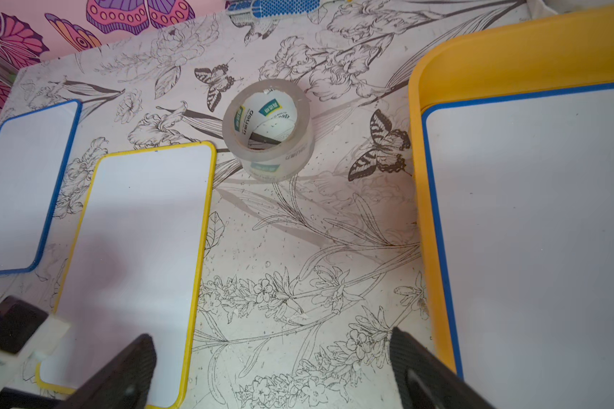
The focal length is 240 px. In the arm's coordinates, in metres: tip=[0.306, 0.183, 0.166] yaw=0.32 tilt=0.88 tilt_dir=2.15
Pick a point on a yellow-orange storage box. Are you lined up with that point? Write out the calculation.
Yellow-orange storage box: pixel (492, 56)
Where the gripper would land if it went straight down: (320, 329)
Offset right in the image ≈ 0.172 m
Offset up in the image ≈ 0.213 m
Image right, in the arm's axes = (cos(yaw), sin(yaw)) = (cos(0.32), sin(0.32)) = (0.949, 0.315)
Image up, in the arm's axes = (-sin(yaw), cos(yaw)) = (-0.315, 0.949)
Move = offset right × image right + offset up × image up = 0.172 × (0.949, 0.315) + 0.213 × (-0.315, 0.949) = (0.096, 0.256) m
Target = tip + move = (0.306, 0.183) + (0.096, 0.256) = (0.402, 0.439) m
Distance to move = √(0.096² + 0.256²) = 0.273 m
Lined up (within 0.02 m)? 0.273 ≥ 0.02, so no
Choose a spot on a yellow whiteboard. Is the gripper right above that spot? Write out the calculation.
Yellow whiteboard: pixel (142, 242)
Where the gripper would land if it went straight down: (320, 329)
Offset right in the image ≈ -0.228 m
Offset up in the image ≈ 0.094 m
Image right, in the arm's axes = (cos(yaw), sin(yaw)) = (cos(0.32), sin(0.32)) = (0.949, 0.315)
Image up, in the arm's axes = (-sin(yaw), cos(yaw)) = (-0.315, 0.949)
Move = offset right × image right + offset up × image up = -0.228 × (0.949, 0.315) + 0.094 × (-0.315, 0.949) = (-0.246, 0.017) m
Target = tip + move = (0.306, 0.183) + (-0.246, 0.017) = (0.060, 0.200) m
Distance to move = √((-0.246)² + 0.017²) = 0.247 m
Lined up (within 0.02 m)? 0.247 ≥ 0.02, so no
